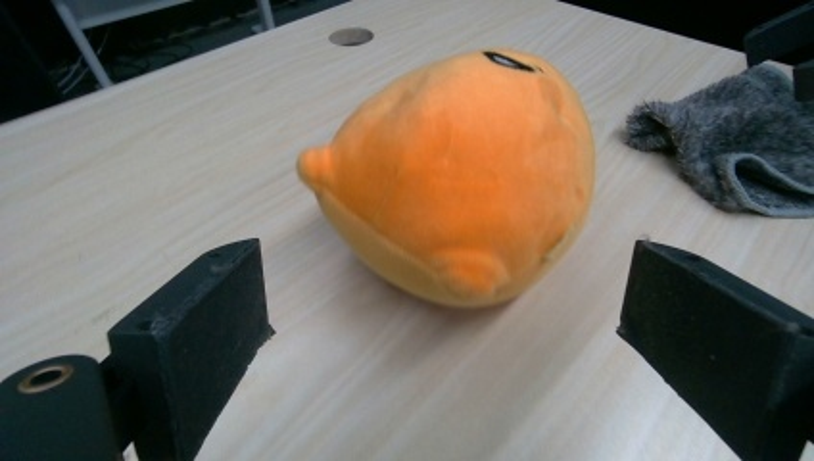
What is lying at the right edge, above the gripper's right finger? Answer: a grey fluffy cloth
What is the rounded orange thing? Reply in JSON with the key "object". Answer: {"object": "plush toy"}
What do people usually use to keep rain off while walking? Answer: an umbrella
width of the orange round plush toy at <461, 173>? Answer: About 12.4 cm, judging by the image.
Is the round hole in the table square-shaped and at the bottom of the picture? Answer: No, the hole in the table is round and near the top of the picture.
What depth would a depth sensor at the camera report for the grey fluffy cloth at <738, 145>? Answer: About 28.9 cm.
